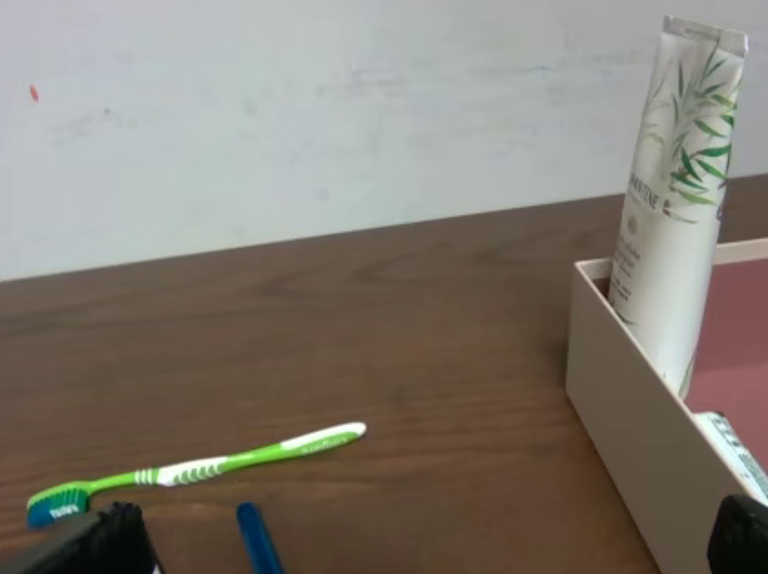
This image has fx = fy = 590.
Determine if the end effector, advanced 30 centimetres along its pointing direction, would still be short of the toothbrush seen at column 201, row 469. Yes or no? No.
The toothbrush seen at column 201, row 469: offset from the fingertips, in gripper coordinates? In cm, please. Left 12.0 centimetres, then down 14.9 centimetres, then forward 19.0 centimetres.
